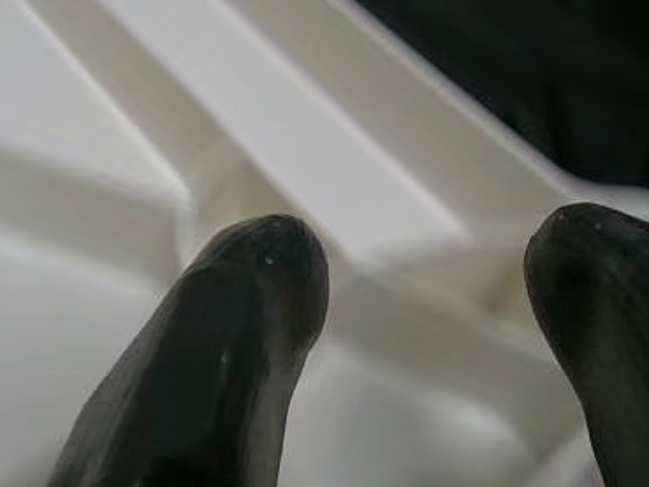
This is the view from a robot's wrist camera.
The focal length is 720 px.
Query: What is the direct line distance between the surface at (412, 64) and the surface at (639, 310) (mm)? A rough figure will do.
Result: It comes to 113mm.
Query: Please determine how far apart the surface at (625, 317) and the surface at (278, 29) are. In mm, please. A rough figure will do.
Result: About 138mm.
Query: how far away is the surface at (625, 317) from the camera in this shot
In mm, please. A rough figure will do.
Result: Somewhere near 71mm.
Query: Depth of the surface at (422, 94) from the viewer (mm)? A rough figure will do.
Result: The depth is 167mm.
Query: How far apart, point to point, are the surface at (422, 94) and the surface at (561, 0) (mm)? A rough figure will do.
Result: It's about 102mm.
Query: From the camera, how far is the surface at (278, 29) (mm)? A rough figure will do.
Result: 186mm.
Query: Range to the surface at (561, 0) (mm)? A rough figure will do.
Result: Roughly 236mm from the viewpoint.
